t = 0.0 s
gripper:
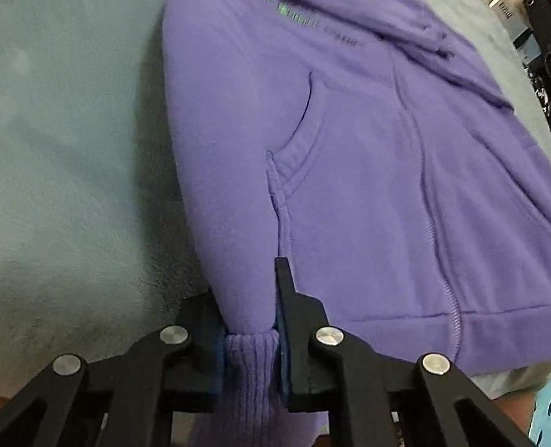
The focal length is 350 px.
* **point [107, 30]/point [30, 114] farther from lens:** point [107, 30]
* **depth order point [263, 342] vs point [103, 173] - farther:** point [103, 173]
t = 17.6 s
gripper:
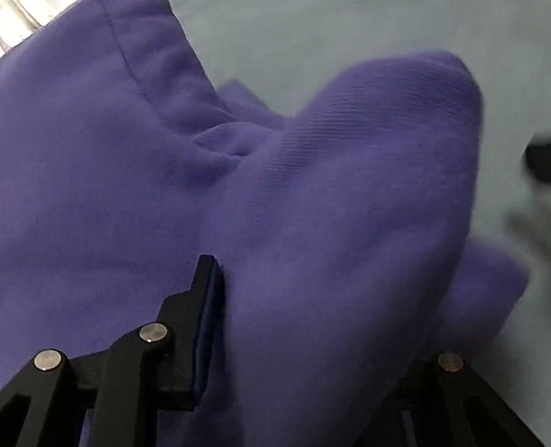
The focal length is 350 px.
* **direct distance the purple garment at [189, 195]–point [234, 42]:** 229 mm
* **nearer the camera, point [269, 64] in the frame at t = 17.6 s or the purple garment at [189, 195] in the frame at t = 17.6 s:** the purple garment at [189, 195] in the frame at t = 17.6 s
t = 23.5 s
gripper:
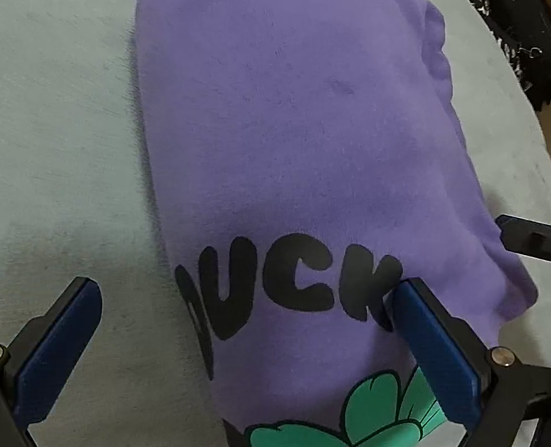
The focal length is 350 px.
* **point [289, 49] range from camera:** 118 mm
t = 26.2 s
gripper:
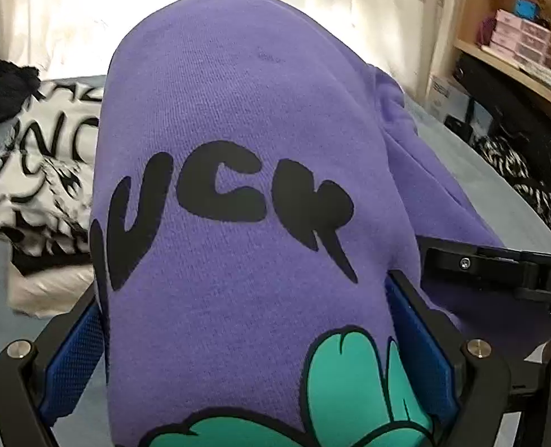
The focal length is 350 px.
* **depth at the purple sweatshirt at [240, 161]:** 86 mm
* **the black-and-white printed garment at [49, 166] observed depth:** 323 mm
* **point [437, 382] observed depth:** 75 mm
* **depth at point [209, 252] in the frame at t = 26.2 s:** 78 mm
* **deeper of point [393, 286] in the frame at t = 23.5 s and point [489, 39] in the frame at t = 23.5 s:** point [489, 39] in the frame at t = 23.5 s
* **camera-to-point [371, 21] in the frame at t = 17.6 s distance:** 239 mm
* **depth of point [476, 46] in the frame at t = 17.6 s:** 191 mm
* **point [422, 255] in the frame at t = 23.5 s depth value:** 119 mm
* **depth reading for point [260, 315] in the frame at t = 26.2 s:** 73 mm
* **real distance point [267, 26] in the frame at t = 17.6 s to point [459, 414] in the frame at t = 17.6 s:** 318 mm
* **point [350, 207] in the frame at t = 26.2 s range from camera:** 96 mm
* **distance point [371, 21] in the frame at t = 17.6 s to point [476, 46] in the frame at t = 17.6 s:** 90 mm
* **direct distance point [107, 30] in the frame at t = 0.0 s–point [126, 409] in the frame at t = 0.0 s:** 228 mm
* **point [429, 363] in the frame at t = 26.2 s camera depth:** 81 mm
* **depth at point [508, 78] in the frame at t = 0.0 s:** 659 mm
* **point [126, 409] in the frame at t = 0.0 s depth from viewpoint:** 54 mm
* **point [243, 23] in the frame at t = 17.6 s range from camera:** 301 mm
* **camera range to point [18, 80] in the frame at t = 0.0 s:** 146 mm
